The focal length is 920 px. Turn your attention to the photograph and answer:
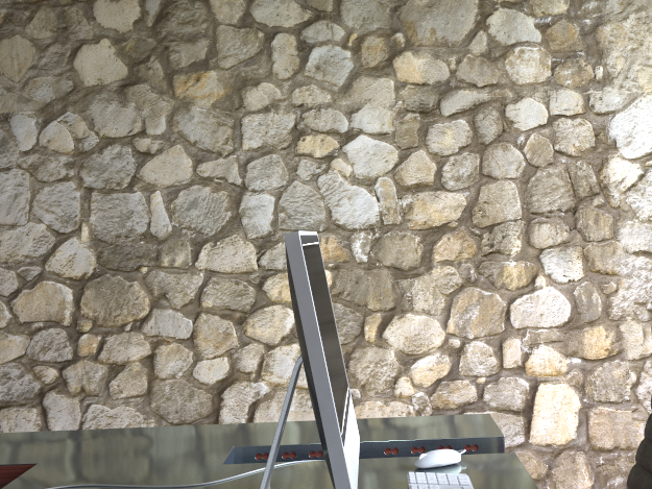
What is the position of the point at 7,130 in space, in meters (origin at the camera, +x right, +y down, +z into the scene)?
(-1.11, -0.40, 3.30)

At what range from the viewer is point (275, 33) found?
325 centimetres

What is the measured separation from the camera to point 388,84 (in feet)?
10.6

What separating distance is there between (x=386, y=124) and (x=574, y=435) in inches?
49.7

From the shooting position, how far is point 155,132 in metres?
3.27

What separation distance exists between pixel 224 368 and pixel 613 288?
4.53 ft

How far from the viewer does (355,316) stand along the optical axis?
128 inches

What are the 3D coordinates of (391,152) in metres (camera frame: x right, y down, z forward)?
(0.23, -0.32, 3.24)

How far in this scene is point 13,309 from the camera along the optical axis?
3306 mm

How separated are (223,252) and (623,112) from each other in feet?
4.90

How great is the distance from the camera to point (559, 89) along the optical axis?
10.5 feet

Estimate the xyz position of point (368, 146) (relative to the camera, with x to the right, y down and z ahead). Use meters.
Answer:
(0.15, -0.34, 3.24)

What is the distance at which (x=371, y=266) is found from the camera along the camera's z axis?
128 inches

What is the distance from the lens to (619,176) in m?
3.20

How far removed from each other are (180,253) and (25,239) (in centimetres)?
54

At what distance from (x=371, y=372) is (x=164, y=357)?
72cm

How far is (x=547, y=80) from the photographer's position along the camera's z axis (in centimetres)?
321

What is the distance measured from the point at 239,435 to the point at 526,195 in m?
1.43
